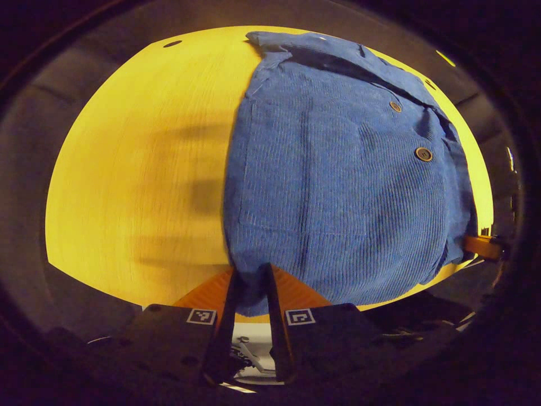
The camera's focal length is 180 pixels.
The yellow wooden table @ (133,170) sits 14 cm from the camera.
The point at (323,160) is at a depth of 15 cm.
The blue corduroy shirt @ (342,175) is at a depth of 15 cm.
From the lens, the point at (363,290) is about 14 cm away.
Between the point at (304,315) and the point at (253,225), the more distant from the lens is the point at (253,225).
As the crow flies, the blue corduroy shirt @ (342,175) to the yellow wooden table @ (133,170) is 20 cm.
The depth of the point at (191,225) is 14 cm.
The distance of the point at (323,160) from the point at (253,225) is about 9 cm.
